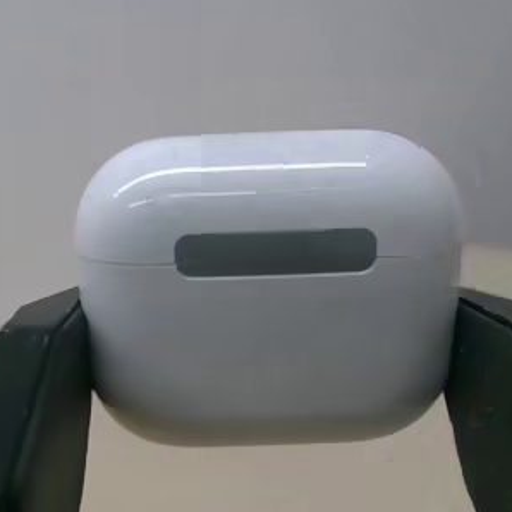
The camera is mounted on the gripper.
[INFO] the white case_width: 5 cm
[INFO] the white case distance from lens: 8 cm
